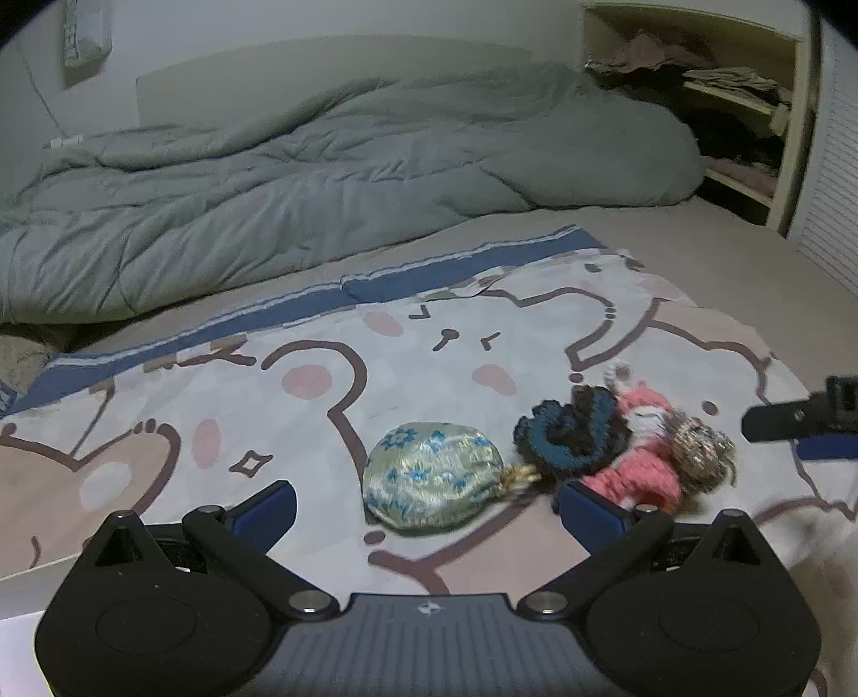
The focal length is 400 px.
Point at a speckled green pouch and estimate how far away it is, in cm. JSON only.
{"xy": [427, 475], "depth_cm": 25.2}
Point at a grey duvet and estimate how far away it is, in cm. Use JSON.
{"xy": [126, 223], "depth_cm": 41.4}
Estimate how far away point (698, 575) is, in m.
0.058
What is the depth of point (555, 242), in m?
0.568
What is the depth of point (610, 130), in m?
0.769
